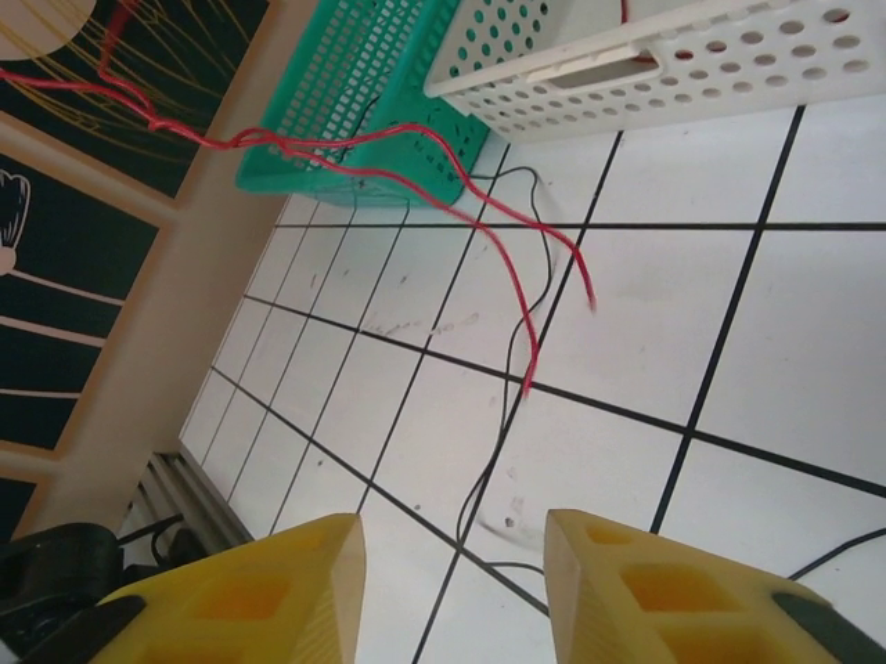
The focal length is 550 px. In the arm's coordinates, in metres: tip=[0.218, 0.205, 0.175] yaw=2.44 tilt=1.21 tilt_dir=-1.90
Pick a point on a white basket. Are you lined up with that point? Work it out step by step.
White basket: at (576, 72)
Spot straight below the gripper: (778, 620)
Offset right in the picture ≈ 0.009 m, after correcting for the viewing angle (in raw pixels, the point is left of the landing spot)
Offset up in the picture ≈ 0.246 m
Picture right, in the arm's axes = (cos(yaw), sin(yaw)) = (cos(2.44), sin(2.44)) = (-0.764, 0.645)
Picture up, in the arm's axes = (-sin(yaw), cos(yaw)) = (-0.645, -0.764)
Move = offset right × picture right + offset up × picture up = 0.009 × (-0.764, 0.645) + 0.246 × (-0.645, -0.764) = (-0.166, -0.182) m
Target = tip + move = (0.218, 0.205) + (-0.166, -0.182) = (0.052, 0.023) m
Length of the move = √((-0.166)² + (-0.182)²) = 0.246 m
Lined up (within 0.02 m)? 0.246 ≥ 0.02, so no
